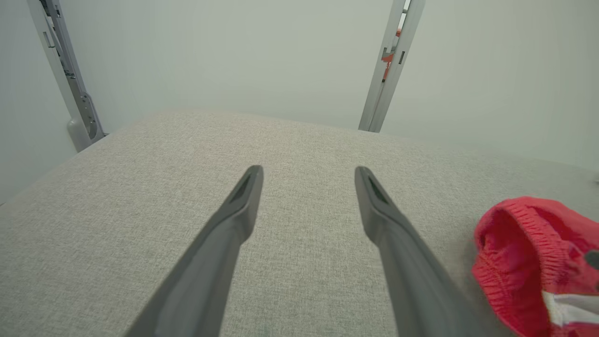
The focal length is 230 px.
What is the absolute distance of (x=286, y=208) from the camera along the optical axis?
251mm

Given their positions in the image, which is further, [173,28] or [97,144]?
[173,28]

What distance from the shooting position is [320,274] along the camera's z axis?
0.649 ft

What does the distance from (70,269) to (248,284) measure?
0.488 ft

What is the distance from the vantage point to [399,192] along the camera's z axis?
0.969ft

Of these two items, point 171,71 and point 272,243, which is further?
point 171,71

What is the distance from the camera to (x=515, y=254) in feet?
0.540

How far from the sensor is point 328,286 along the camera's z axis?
190 mm

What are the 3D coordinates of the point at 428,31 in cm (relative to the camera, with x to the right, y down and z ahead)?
(35.2, -35.0, 60.8)

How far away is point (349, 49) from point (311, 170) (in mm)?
489

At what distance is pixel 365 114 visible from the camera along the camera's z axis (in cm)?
75.1

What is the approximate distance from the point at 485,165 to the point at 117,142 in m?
0.615

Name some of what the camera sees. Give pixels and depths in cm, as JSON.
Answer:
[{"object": "garment", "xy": [524, 253], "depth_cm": 16.1}]

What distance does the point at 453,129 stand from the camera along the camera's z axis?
75.2 cm

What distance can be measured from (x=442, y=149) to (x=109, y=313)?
1.670 feet

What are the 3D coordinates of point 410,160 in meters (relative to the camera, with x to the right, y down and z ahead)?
(0.181, 0.001, 0.369)

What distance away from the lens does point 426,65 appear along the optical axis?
2.148 feet

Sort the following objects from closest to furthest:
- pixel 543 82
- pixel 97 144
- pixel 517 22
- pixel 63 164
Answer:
1. pixel 63 164
2. pixel 97 144
3. pixel 517 22
4. pixel 543 82
